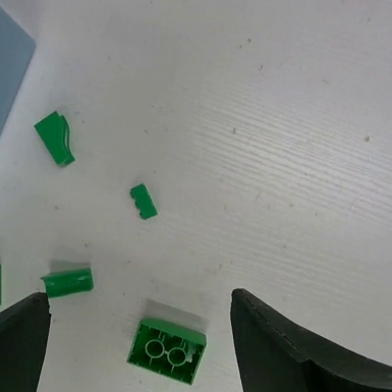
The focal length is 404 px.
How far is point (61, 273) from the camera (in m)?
0.287
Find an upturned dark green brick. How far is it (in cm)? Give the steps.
Pixel: (166, 349)
Edge pixels: (135, 337), (199, 360)
Size in pixels = √((199 - 135)² + (360 - 337)²) = 68 px
Physical size ≈ 4.7 cm
Depth = focal length × physical size / size in pixels = 404 × 4.7 / 68 = 27.9 cm
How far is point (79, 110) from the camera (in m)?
0.283
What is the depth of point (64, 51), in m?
0.279
